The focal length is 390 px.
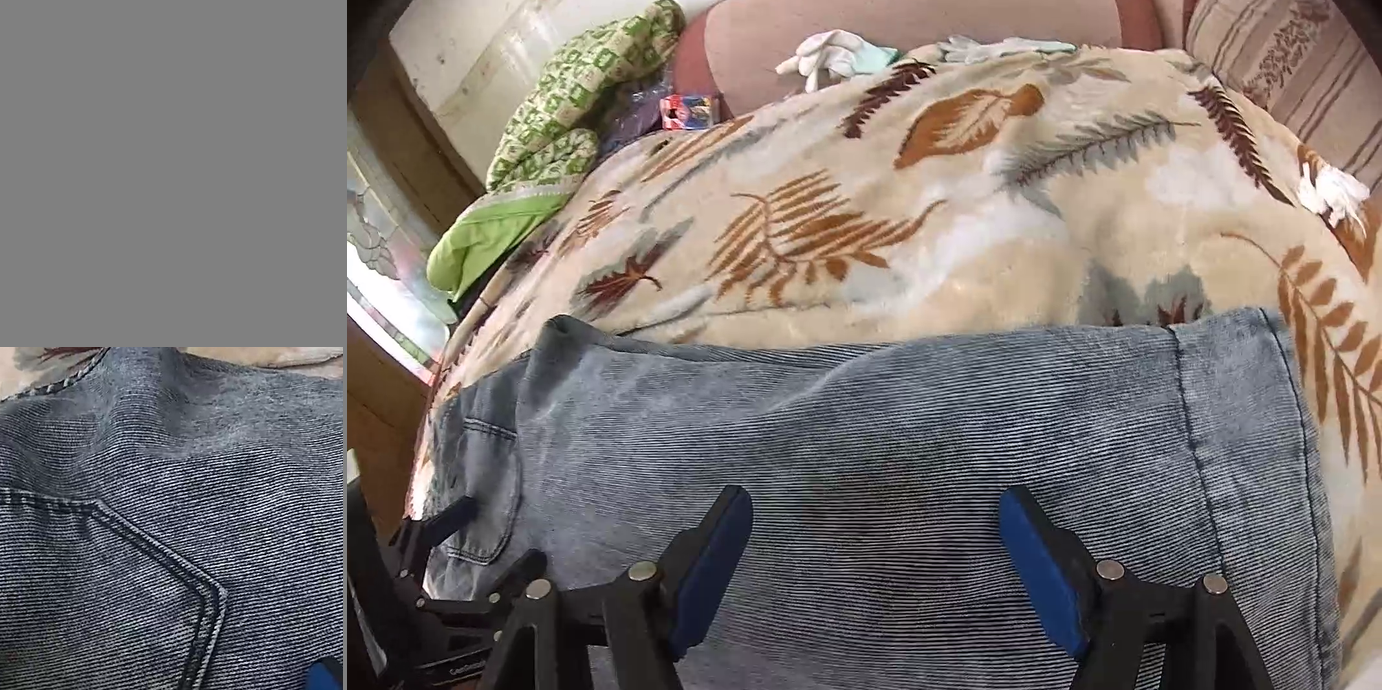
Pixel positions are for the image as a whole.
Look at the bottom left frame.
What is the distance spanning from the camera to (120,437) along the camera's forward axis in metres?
0.144

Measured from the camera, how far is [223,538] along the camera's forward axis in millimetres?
126

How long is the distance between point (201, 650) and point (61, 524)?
61 mm

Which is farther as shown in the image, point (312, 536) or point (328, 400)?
point (328, 400)

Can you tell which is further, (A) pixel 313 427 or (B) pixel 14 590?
(A) pixel 313 427

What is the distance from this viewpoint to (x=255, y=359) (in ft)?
0.687

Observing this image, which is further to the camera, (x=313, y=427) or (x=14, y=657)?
(x=313, y=427)

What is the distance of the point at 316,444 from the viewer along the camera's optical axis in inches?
5.63

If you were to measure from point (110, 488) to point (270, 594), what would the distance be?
0.066 m

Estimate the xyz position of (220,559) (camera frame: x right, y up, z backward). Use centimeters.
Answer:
(1.5, -1.3, -12.2)

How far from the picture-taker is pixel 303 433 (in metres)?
0.146

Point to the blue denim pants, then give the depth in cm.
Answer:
(298, 505), 13.0 cm

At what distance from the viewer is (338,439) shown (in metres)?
0.144

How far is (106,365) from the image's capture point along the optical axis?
165 millimetres

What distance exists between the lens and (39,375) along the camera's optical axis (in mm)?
231

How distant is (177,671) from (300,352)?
0.192 m

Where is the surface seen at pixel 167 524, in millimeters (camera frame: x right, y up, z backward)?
(-1, -2, -130)

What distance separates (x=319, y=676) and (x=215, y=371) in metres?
0.141
